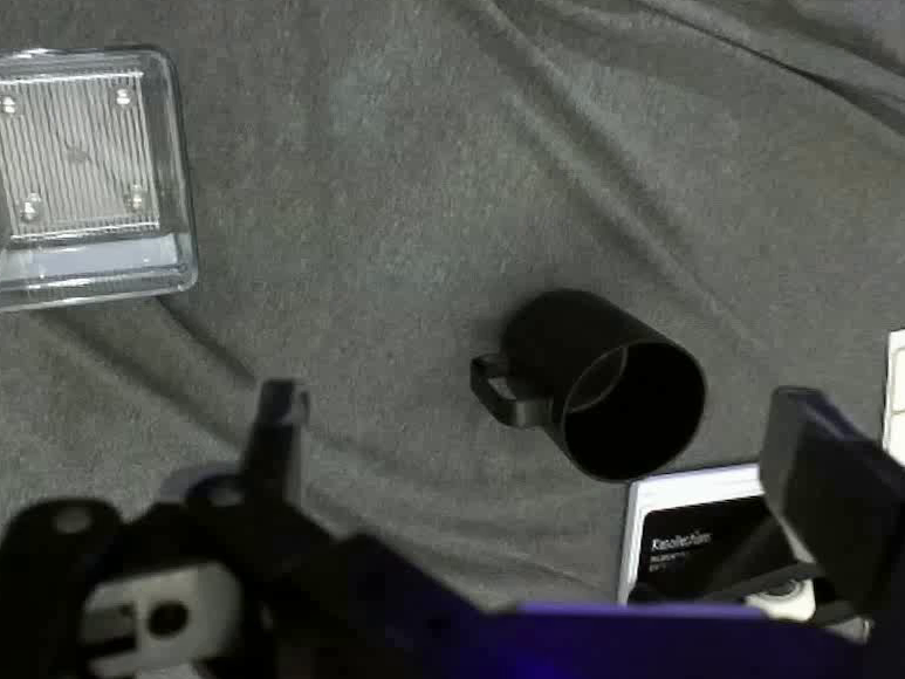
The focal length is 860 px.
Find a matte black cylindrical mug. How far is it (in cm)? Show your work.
Pixel: (605, 411)
Endpoints: (505, 331), (688, 442)
Size in the image = sqrt((688 - 505)**2 + (442 - 331)**2) = 214 px
True size ~ 12.3 cm
Depth = focal length * true size / size in the image = 860 * 12.3 / 214 = 49.4 cm
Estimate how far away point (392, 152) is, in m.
0.480
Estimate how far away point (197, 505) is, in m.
0.112
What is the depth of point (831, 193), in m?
0.552
